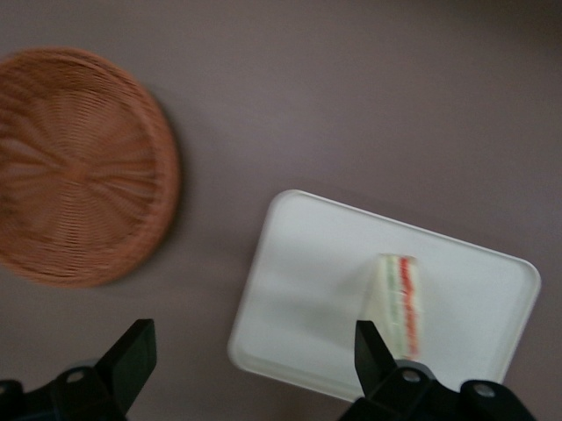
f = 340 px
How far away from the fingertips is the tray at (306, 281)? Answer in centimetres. 30.9
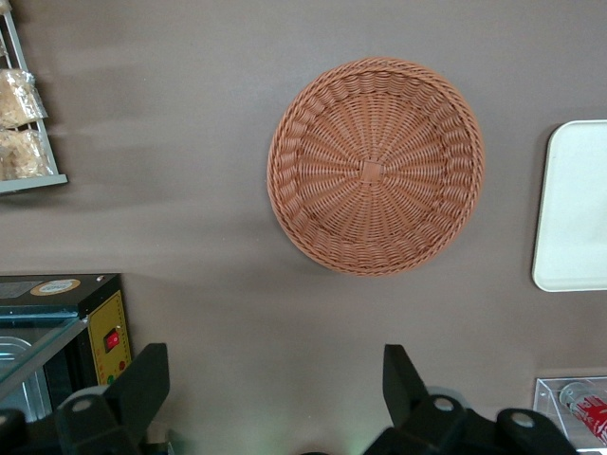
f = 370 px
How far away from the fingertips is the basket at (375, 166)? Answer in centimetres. 41.2
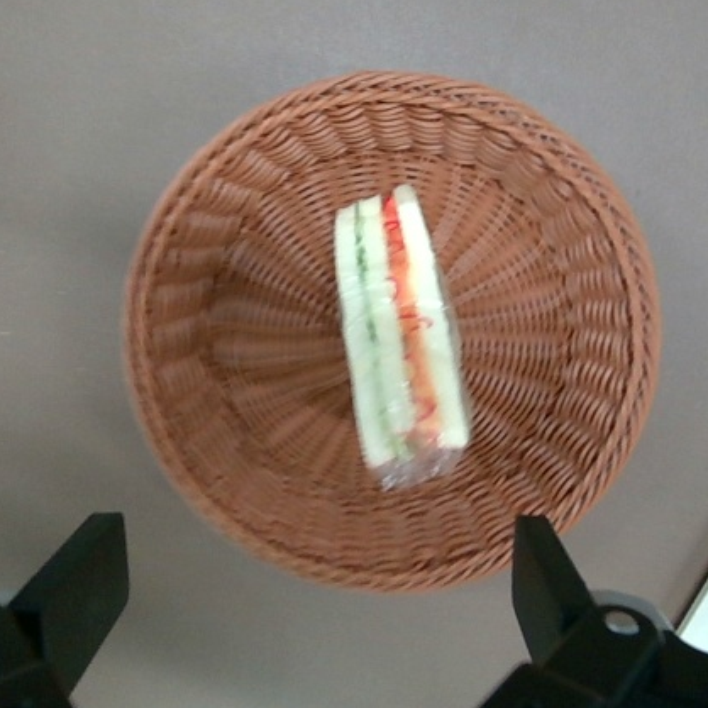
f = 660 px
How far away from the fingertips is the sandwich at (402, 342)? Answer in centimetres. 15.2
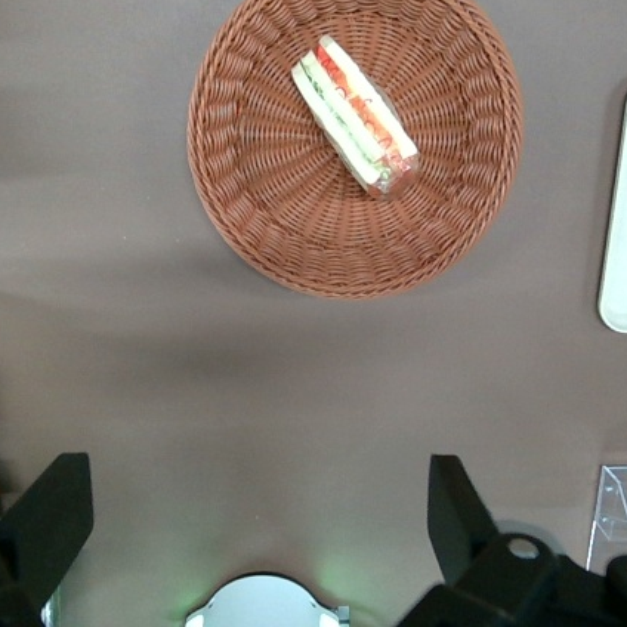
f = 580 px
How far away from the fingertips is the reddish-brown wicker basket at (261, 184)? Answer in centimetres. 41.6
